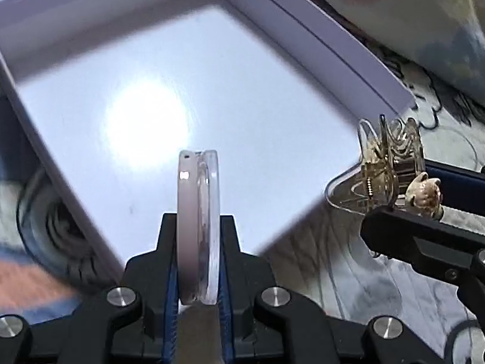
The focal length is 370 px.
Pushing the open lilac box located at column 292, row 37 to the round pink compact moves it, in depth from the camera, closer
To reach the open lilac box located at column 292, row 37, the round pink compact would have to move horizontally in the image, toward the right.
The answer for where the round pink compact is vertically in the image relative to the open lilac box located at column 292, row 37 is down.
